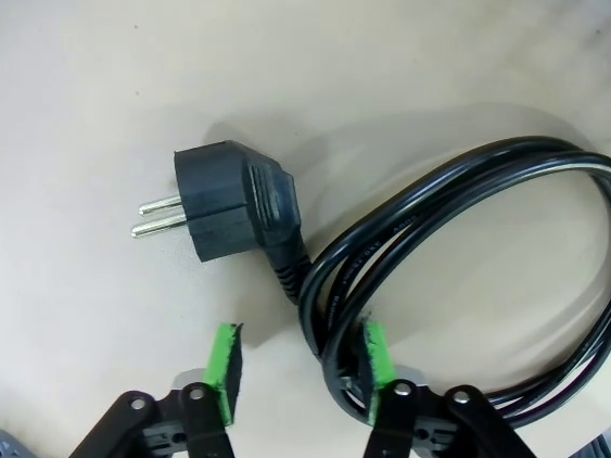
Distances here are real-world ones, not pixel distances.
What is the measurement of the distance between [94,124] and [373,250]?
0.386 ft

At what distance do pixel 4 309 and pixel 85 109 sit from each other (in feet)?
0.427

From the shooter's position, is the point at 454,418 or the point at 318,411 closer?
the point at 454,418

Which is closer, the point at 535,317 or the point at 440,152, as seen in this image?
the point at 440,152

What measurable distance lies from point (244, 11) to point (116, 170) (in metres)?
0.078

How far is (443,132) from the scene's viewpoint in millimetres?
132

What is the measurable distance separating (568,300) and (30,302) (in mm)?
266

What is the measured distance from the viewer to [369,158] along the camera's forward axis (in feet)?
0.449

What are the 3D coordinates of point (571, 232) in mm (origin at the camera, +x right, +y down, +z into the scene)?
(113, 1, 141)

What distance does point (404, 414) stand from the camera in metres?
0.089

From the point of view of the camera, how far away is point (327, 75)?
0.128m

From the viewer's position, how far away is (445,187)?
0.125 meters

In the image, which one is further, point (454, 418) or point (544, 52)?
point (544, 52)

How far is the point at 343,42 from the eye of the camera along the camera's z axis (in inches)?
4.87

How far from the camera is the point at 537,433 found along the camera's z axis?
180 mm

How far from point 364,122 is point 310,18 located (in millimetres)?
41

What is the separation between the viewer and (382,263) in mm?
132

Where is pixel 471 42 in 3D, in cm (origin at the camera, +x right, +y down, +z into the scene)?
(5.9, -6.6, 12.0)

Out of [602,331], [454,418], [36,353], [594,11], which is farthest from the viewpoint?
[36,353]

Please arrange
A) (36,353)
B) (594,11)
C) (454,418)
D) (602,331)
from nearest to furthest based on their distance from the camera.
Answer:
(454,418) < (594,11) < (602,331) < (36,353)

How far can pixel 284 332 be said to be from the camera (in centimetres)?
16.3

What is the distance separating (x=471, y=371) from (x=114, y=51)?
8.10 inches

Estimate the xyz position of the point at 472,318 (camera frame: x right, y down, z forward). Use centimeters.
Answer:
(7.2, 3.8, 15.6)
